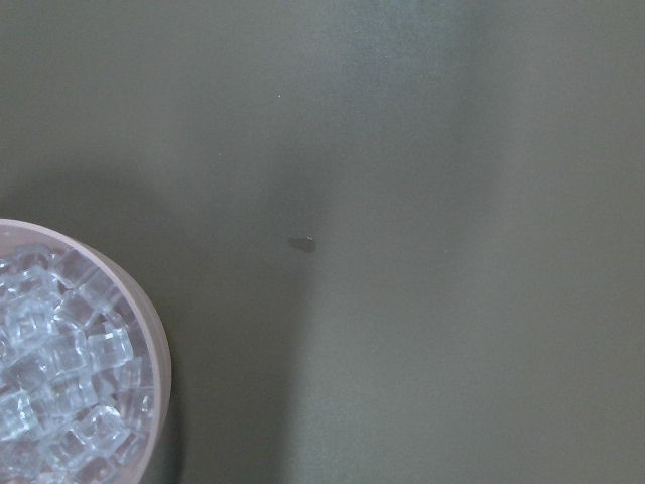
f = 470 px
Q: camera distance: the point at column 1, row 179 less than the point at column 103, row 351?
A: No.
